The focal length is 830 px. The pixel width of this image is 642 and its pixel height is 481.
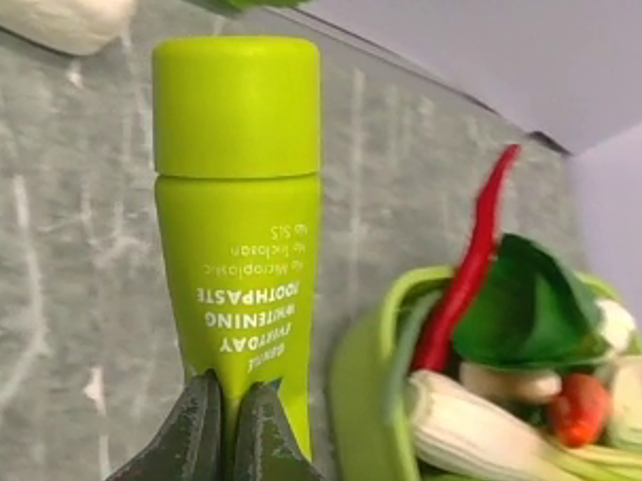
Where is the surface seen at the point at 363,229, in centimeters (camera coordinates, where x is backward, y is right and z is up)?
(-65.0, 3.2, 0.7)

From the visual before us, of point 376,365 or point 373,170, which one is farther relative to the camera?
point 373,170

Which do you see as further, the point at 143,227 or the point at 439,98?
the point at 439,98

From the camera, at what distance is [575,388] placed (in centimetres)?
58.9

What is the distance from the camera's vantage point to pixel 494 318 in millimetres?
567

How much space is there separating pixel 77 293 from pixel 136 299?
38 mm

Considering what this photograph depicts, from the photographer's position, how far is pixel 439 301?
1.818 feet

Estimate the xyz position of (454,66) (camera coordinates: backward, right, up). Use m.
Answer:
(-0.816, 0.126, 0.165)

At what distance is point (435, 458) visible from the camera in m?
0.49

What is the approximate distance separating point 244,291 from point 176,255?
0.044ft

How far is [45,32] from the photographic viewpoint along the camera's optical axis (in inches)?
18.48

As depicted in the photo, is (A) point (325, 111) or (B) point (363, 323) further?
(A) point (325, 111)

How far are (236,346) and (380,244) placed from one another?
52.5 cm

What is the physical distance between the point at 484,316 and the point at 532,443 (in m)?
0.09

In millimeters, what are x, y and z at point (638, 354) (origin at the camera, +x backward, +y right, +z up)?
(-720, 271, -99)

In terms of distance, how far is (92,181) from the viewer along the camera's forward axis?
48.6 cm

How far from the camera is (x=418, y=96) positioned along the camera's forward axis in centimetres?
78.0

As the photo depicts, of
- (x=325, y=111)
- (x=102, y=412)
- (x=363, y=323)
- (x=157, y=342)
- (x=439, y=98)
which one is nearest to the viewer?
(x=102, y=412)

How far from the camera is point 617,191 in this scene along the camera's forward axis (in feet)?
3.08

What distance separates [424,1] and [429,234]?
0.648 feet

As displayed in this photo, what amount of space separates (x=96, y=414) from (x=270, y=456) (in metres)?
0.35

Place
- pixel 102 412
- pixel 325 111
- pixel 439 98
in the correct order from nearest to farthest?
pixel 102 412 < pixel 325 111 < pixel 439 98

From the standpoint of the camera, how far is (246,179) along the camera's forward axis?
0.433 feet
